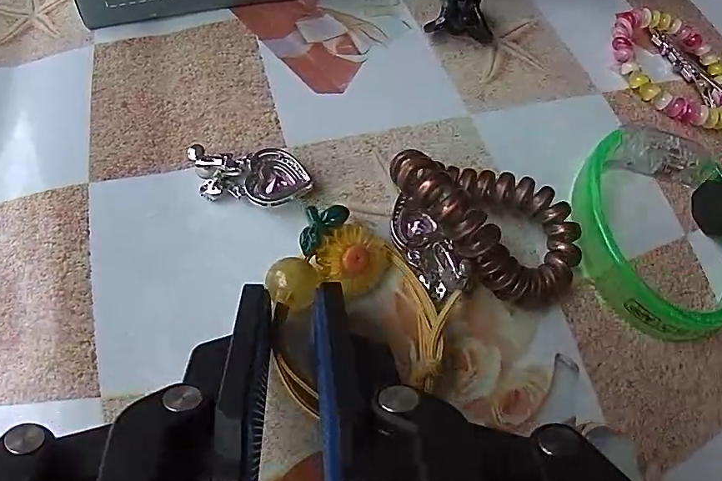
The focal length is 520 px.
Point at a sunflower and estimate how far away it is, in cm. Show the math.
Pixel: (351, 257)
Endpoints: (325, 238), (379, 281)
Span in the image = sqrt((379 - 325)^2 + (281 - 238)^2) = 69 px
Real span ≈ 1.8 cm
Depth = focal length * real span / span in the image = 520 * 1.8 / 69 = 13.6 cm
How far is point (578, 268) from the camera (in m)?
0.136
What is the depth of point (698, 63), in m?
0.187
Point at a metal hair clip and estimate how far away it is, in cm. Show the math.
Pixel: (268, 177)
Endpoints: (197, 174), (311, 179)
Span in the image = sqrt((311 - 197)^2 + (179 - 174)^2) = 114 px
Real span ≈ 3.3 cm
Depth = focal length * real span / span in the image = 520 * 3.3 / 114 = 15.1 cm
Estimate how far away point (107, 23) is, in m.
0.193
